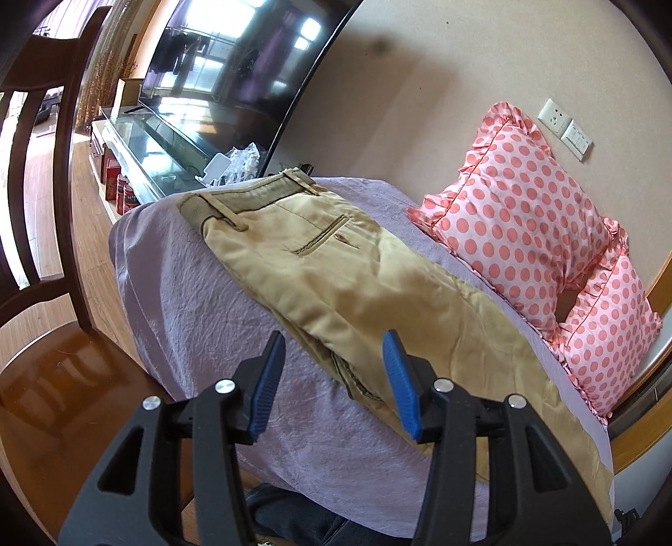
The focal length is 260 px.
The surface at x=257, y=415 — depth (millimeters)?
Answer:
The surface at x=257, y=415 sits about 68 mm away.
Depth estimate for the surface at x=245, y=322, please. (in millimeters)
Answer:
Roughly 163 mm from the viewpoint.
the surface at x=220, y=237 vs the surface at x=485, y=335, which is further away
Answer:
The surface at x=485, y=335 is further.
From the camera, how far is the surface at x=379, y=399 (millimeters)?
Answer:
Roughly 125 mm from the viewpoint.
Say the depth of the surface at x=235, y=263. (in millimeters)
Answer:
Roughly 144 mm.
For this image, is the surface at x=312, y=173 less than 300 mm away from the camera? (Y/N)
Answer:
N.
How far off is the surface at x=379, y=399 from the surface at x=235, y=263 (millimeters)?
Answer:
They're about 112 mm apart.
